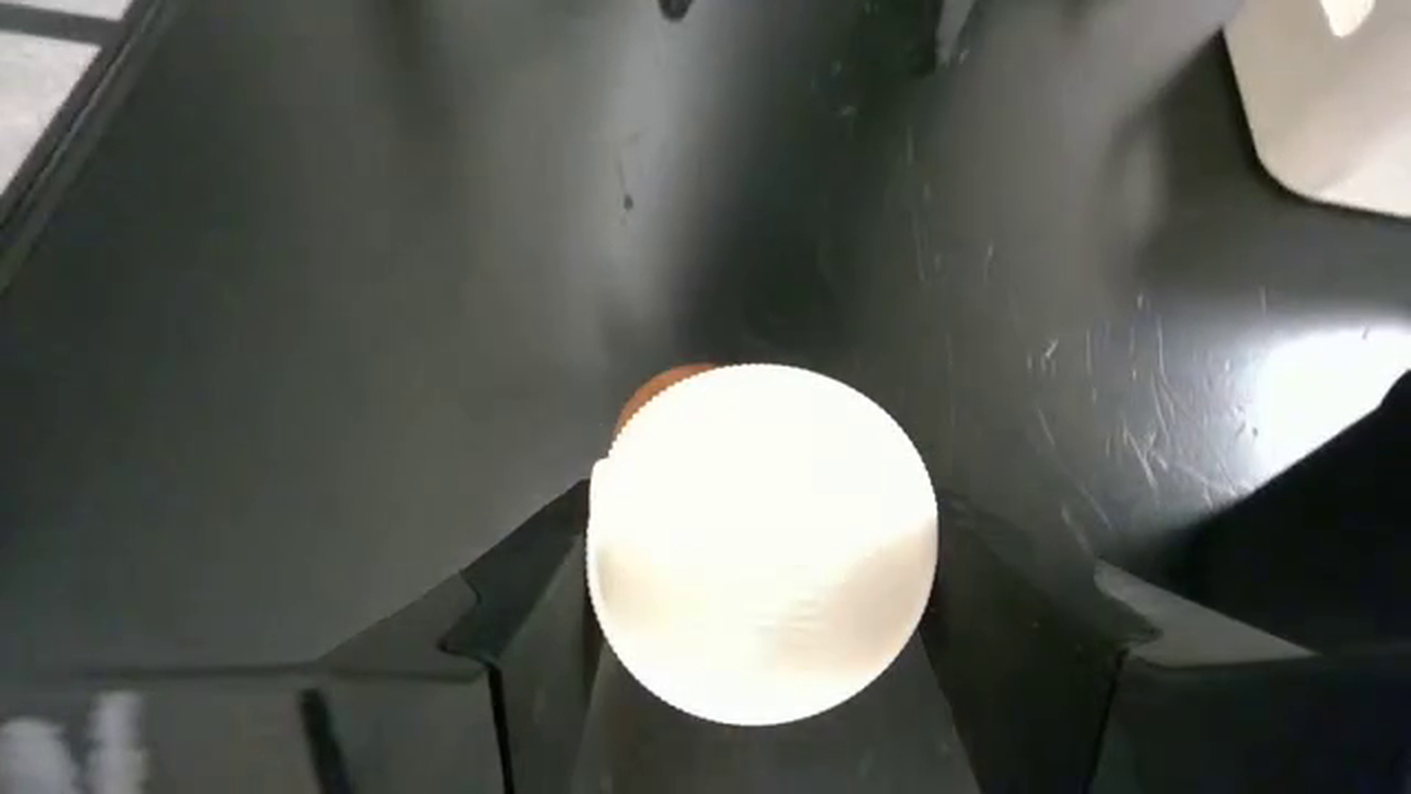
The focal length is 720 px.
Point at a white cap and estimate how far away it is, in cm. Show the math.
Position in the image: (761, 519)
Endpoints: (761, 367), (761, 724)
Size in the image = 724 - 367 = 357 px
Physical size ≈ 4.3 cm
Depth = focal length × physical size / size in the image = 720 × 4.3 / 357 = 8.7 cm
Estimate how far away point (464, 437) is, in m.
0.23
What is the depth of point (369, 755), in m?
0.04
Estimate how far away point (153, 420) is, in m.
0.22
